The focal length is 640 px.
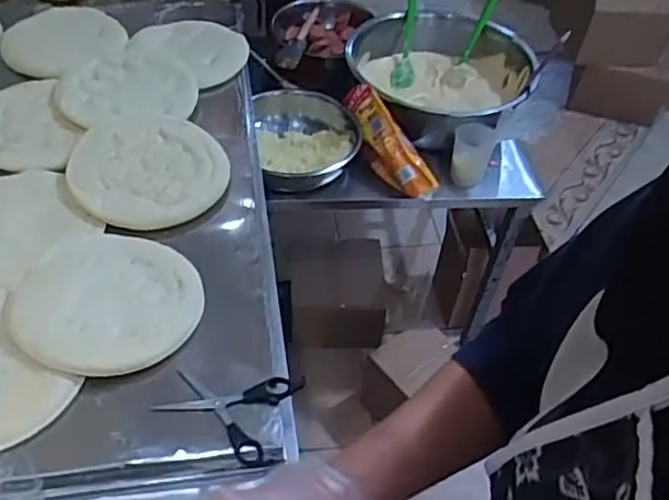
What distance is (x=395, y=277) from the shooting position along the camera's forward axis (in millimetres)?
1844

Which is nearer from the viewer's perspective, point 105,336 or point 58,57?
point 105,336

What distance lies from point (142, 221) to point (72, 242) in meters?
0.087

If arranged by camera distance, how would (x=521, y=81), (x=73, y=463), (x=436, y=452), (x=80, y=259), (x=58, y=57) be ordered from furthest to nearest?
(x=521, y=81) → (x=58, y=57) → (x=80, y=259) → (x=73, y=463) → (x=436, y=452)

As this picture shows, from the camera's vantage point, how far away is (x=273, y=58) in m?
1.412

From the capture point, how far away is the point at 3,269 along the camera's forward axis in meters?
0.737

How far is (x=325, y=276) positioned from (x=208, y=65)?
720 millimetres

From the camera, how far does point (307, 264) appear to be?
64.42 inches

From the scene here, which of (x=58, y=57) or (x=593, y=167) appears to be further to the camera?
(x=593, y=167)

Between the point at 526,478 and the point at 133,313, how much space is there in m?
0.492

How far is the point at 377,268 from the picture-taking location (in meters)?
1.695

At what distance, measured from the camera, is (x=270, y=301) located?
0.745 metres

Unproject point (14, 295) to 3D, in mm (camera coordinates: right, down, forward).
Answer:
(-354, 51, 705)

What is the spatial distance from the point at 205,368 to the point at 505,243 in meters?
0.910

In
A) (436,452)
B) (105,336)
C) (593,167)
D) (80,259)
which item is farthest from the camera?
(593,167)

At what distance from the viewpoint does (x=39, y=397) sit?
2.044 ft

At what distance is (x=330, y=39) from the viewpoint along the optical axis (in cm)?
156.2

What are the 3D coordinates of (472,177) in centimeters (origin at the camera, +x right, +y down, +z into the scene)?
(27.4, -14.3, 126.9)

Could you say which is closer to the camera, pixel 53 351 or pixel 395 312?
pixel 53 351

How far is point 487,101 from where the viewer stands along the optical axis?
147.9 cm

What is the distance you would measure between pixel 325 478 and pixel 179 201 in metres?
0.510

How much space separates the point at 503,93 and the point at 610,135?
1221mm

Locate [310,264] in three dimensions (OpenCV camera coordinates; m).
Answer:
(-0.062, 0.037, 1.642)
